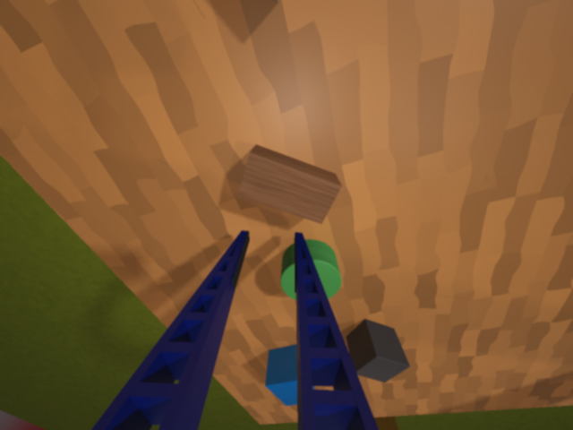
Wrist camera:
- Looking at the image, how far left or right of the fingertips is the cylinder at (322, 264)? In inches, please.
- Around 1.3 inches to the right.
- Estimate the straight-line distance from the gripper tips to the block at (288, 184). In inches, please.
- 1.5 inches, roughly.
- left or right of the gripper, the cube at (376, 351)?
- Should be right.
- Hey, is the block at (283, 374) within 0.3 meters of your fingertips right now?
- yes
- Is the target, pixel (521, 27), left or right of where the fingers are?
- Right!
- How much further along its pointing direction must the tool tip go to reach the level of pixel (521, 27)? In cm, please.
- 1.2 centimeters or so.
